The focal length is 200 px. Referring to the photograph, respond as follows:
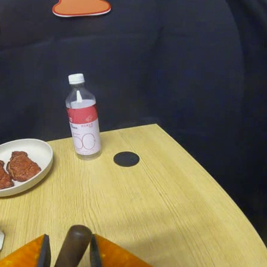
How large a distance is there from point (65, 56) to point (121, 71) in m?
0.15

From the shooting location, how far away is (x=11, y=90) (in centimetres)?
44.2

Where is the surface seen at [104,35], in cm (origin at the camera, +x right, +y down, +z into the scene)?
(-5.0, -29.6, 45.1)

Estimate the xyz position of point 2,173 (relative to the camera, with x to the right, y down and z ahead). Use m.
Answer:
(-0.258, 0.089, 0.318)

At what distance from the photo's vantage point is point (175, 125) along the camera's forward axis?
63.3 centimetres

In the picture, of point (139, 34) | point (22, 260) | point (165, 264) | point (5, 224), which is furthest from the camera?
point (139, 34)

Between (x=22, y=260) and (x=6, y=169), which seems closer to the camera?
(x=22, y=260)

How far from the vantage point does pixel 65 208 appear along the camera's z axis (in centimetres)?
26.5

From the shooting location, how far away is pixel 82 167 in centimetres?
36.8

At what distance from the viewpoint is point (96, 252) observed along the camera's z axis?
0.10 m

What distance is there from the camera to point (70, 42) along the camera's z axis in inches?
17.12

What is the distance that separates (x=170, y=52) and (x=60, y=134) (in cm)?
42.8

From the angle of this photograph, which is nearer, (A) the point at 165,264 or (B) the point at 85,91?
(A) the point at 165,264

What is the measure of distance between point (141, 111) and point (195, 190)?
0.34 meters

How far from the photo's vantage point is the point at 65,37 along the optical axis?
425mm

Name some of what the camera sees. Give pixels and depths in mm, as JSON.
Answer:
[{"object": "plate", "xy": [11, 167], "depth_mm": 335}, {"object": "spoon", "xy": [69, 254], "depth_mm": 87}]

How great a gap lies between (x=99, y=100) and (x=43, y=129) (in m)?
0.18

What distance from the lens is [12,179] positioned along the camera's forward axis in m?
0.31
